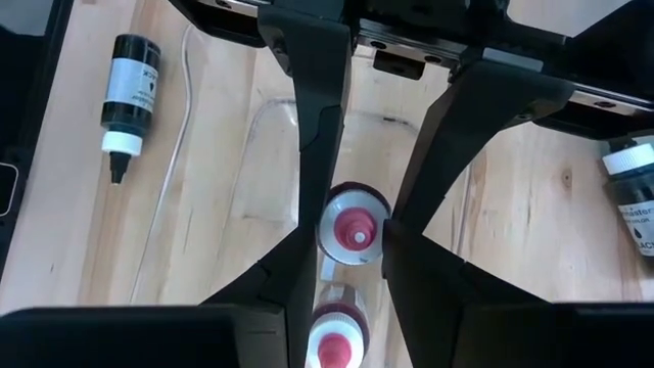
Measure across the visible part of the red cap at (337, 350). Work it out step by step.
True span ≈ 1.5 cm
Opposite edges: (318, 350), (351, 350)
Span in the image = 351 − 318 = 33 px
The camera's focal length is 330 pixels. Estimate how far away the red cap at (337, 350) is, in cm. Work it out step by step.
Distance from the camera = focal length × true span / span in the image = 330 × 1.5 / 33 = 15.0 cm
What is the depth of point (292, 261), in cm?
7.6
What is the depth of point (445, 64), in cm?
11.4
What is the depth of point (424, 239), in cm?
8.7
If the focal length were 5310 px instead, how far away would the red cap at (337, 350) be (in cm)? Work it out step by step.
Distance from the camera = focal length × true span / span in the image = 5310 × 1.5 / 33 = 241.4 cm
